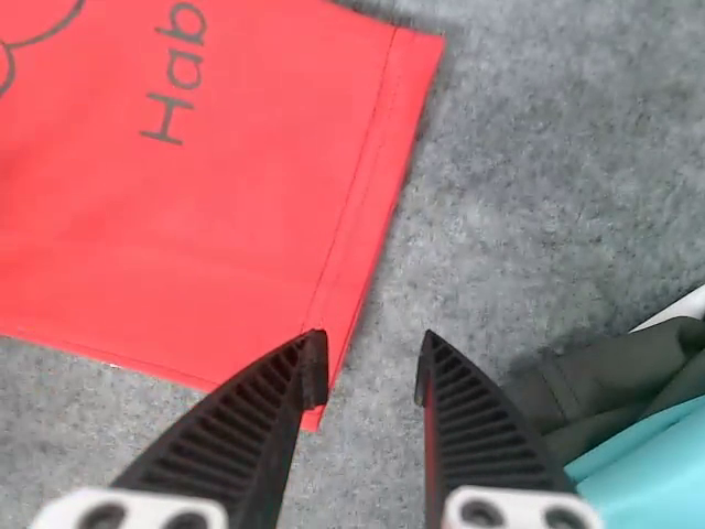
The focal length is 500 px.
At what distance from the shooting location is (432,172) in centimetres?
19.2

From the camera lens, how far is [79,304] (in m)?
0.194

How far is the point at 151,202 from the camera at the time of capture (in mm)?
187

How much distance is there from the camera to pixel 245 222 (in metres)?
0.189

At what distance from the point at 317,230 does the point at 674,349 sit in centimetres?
14.2

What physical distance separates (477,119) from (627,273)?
0.091m

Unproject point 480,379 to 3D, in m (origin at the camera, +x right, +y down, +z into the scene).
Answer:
(0.026, 0.025, 0.109)

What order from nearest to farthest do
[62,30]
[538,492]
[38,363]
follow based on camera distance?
1. [538,492]
2. [62,30]
3. [38,363]

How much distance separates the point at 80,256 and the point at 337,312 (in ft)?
0.331

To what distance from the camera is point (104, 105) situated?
177mm

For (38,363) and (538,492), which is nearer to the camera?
(538,492)

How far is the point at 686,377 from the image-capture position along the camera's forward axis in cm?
18.3

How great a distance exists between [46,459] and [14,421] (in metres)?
0.024

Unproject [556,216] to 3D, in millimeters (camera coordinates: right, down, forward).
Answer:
(77, -19, 198)

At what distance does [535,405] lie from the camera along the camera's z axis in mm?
198

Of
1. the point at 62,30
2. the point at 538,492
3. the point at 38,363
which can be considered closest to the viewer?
the point at 538,492

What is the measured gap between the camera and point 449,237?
20.1cm

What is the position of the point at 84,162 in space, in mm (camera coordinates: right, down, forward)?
(-102, -38, 183)

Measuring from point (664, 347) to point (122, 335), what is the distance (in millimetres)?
209

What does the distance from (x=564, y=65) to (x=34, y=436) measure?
276 mm

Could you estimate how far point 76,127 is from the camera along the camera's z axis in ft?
0.588

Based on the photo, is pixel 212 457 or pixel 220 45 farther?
pixel 220 45

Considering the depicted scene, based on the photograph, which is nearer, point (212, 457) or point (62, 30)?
point (212, 457)
